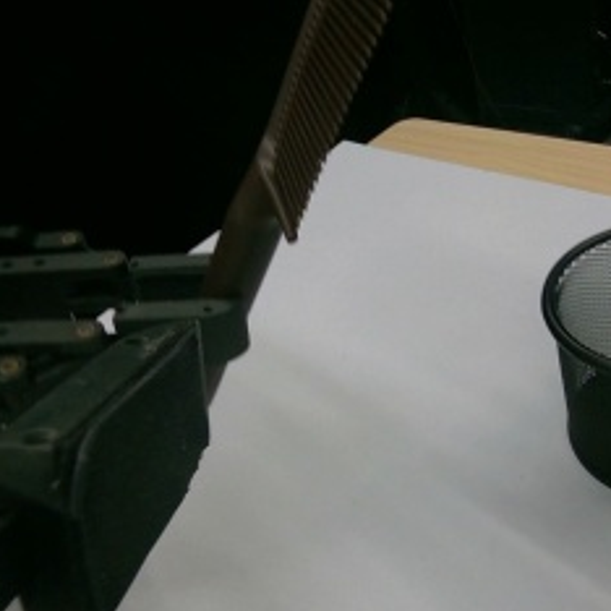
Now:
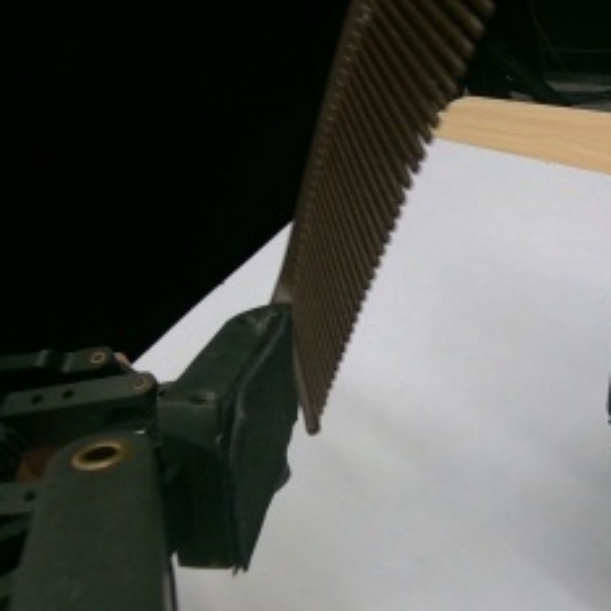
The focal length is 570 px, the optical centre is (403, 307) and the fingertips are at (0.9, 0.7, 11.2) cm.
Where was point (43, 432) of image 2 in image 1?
[6, 302]
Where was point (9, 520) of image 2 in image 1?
out of view
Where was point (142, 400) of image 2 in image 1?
[111, 274]
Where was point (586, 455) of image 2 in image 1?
[514, 405]
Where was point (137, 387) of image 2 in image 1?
[108, 261]
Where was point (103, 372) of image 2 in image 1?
[74, 249]
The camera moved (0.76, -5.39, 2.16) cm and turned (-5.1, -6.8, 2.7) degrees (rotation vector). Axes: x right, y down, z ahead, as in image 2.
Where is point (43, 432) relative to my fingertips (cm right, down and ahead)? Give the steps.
Same point in image 1: (6, 302)
Lens distortion: small
With the camera's turn undone = (6, 302) rotated by (5.1, 6.8, -2.7) degrees = (97, 269)
Disparity in y = 269 − 432 = -163 px
Pixels from centre = 269 − 307 = -38 px
Depth = (focal length × move down − pixels from centre × move ahead) ÷ disparity = (570 × (-5.39) − (-38) × 2.16) ÷ (-163) = (-3072.3 − (-82.08)) ÷ (-163) = -2990.22 ÷ (-163) = 18.3 cm
Right of the camera ≈ -11.7 cm
Down from the camera ≈ 4.1 cm
Offset = (right, down, depth) − fingertips = (-11.7, 4.1, 18.3) − (0.9, 0.7, 11.2) = (-12.6, 3.4, 7.1) cm
Would the fingertips close on that exact spot? no
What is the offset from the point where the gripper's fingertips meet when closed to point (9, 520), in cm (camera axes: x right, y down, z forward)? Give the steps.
Same point in image 1: out of view, so can't triangulate
Depth by eye ≈ 15.6 cm
Right of the camera = (x − centre x) × depth ÷ focal length = (9 − 403) × 15.6 ÷ 570 = -10.8 cm
Down from the camera = (y − centre y) × depth ÷ focal length = (520 − 307) × 15.6 ÷ 570 = 5.8 cm
Offset = (right, down, depth) − fingertips = (-10.8, 5.8, 15.6) − (0.9, 0.7, 11.2) = (-11.7, 5.1, 4.4) cm
Would the fingertips close on that exact spot? no
